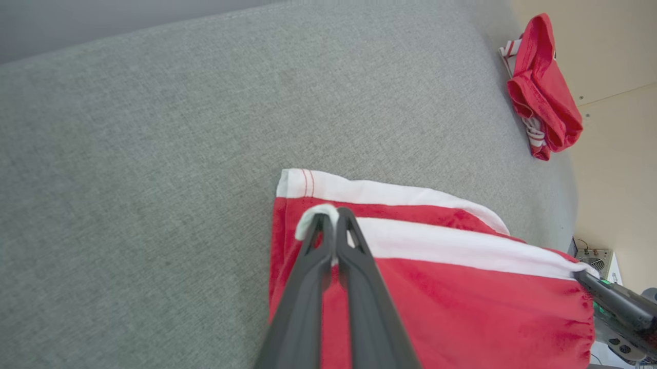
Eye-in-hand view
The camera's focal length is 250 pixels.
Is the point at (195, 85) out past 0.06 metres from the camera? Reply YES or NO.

YES

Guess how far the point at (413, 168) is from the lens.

0.213 metres from the camera.

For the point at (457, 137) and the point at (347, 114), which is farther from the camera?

The point at (457, 137) is the more distant one.

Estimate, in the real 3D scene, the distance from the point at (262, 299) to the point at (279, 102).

About 0.126 metres, straight-line.

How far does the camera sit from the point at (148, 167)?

Somewhere near 0.134 metres.

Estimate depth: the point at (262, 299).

Looks like 0.141 metres.

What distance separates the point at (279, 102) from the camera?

0.178 metres, roughly.

